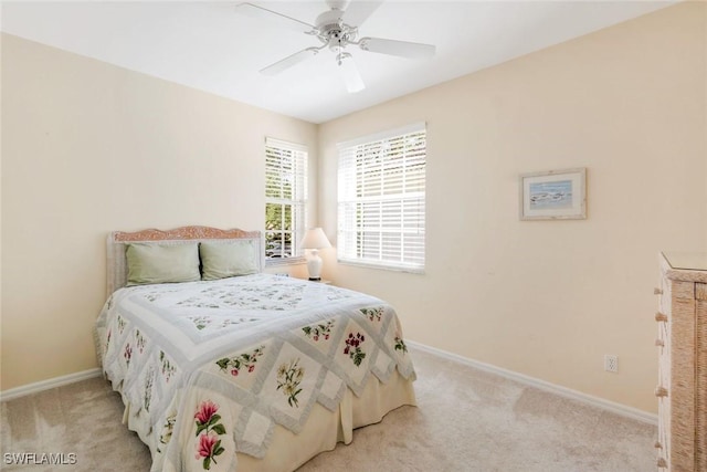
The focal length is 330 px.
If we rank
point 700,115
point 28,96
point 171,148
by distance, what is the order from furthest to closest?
point 171,148, point 28,96, point 700,115

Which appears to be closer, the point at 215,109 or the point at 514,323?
the point at 514,323

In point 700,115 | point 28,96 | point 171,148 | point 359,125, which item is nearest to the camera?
point 700,115

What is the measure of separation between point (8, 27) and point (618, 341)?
476 centimetres

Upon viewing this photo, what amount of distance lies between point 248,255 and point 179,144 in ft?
4.21

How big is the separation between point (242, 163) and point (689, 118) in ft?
12.2

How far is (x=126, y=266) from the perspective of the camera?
9.41 feet

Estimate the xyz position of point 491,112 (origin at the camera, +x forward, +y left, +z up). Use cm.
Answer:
(286, -119, 107)

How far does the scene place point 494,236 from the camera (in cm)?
285

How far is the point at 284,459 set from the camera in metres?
1.60

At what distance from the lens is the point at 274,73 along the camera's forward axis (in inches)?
93.0

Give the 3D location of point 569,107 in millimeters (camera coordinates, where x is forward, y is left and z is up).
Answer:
(2422, -1587, 941)

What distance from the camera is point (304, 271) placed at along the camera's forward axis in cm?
436

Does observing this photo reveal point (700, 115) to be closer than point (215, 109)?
Yes

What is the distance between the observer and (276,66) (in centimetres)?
227

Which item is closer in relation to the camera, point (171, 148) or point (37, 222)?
point (37, 222)

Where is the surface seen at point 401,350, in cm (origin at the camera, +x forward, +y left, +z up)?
(223, -33, -78)

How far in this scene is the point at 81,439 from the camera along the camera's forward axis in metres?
1.89

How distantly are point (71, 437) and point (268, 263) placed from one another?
7.70 ft

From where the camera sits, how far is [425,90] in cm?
331

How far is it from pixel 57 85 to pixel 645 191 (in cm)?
431

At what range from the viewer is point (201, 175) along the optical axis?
341 cm

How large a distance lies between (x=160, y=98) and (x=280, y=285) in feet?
6.93
